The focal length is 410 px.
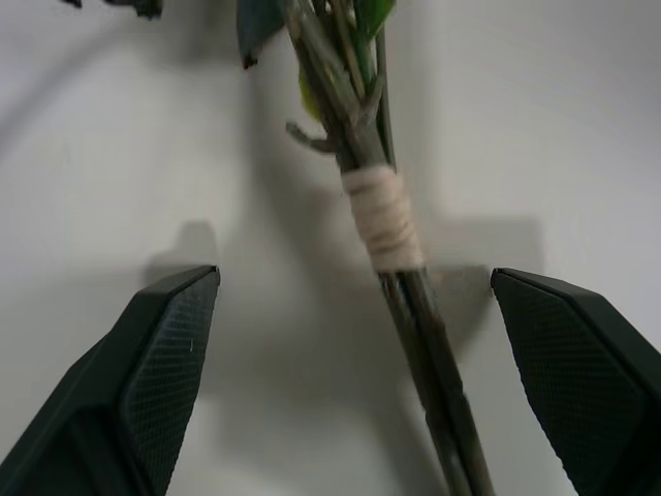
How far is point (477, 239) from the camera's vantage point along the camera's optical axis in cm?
10.5

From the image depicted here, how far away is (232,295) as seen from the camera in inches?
4.16

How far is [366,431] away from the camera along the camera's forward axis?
9.9cm

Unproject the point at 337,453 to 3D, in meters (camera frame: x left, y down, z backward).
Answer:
(-0.002, 0.050, -0.100)

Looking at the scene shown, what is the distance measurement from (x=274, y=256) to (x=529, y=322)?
0.202 ft

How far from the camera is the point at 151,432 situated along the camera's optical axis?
0.211 ft

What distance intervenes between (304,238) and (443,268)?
37 mm

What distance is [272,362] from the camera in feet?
0.337

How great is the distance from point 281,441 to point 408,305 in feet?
0.153

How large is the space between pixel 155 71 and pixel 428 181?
7.9cm

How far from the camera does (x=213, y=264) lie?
107 millimetres

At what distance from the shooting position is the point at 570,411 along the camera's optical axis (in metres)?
0.073

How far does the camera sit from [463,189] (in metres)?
0.105

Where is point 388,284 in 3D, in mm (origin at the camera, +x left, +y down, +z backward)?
(-13, 8, -93)

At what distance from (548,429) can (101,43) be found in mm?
143

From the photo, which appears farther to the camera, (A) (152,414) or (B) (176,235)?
(B) (176,235)

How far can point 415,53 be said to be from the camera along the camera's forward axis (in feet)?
0.357

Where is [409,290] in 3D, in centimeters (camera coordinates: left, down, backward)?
(-1.8, 0.9, -9.1)

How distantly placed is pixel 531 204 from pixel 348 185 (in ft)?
0.163

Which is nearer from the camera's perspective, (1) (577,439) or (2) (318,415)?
(1) (577,439)
